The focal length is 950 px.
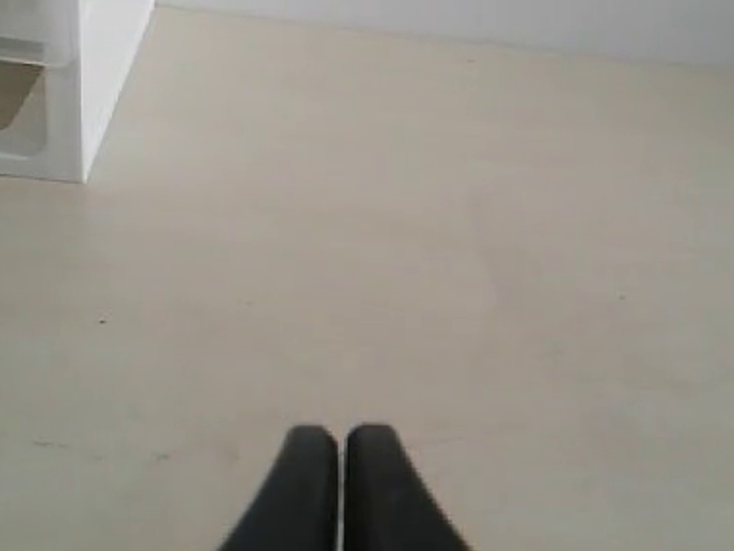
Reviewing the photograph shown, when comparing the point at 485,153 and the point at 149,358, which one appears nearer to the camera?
the point at 149,358

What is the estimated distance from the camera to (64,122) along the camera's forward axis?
0.41 metres

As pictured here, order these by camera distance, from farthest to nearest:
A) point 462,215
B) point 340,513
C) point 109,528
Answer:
point 462,215, point 109,528, point 340,513

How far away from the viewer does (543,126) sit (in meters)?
0.53

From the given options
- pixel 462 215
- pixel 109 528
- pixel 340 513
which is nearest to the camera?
pixel 340 513

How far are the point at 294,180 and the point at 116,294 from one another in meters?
0.12

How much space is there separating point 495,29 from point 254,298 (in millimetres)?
359

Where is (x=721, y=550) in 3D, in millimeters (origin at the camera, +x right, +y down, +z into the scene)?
(105, 81, 290)

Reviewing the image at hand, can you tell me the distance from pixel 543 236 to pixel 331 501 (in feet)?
1.14

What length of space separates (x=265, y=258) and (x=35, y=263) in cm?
8.8

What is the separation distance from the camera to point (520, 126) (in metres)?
0.53

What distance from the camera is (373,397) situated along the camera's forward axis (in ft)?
1.06

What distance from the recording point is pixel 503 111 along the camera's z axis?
54.4 centimetres

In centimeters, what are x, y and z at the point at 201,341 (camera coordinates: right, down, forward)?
(-5.8, 2.3, 33.8)

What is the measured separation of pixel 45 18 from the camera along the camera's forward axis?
0.39 metres

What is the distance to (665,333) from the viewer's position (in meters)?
0.38

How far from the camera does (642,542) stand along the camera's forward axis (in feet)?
0.94

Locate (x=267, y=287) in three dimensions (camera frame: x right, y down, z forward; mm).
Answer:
(-39, 4, 371)

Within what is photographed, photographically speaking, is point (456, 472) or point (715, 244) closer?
point (456, 472)

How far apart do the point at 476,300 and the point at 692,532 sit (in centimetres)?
12.3

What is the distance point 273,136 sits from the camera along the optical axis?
1.566 ft

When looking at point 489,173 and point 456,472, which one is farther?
point 489,173

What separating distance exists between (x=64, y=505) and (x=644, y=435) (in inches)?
7.39
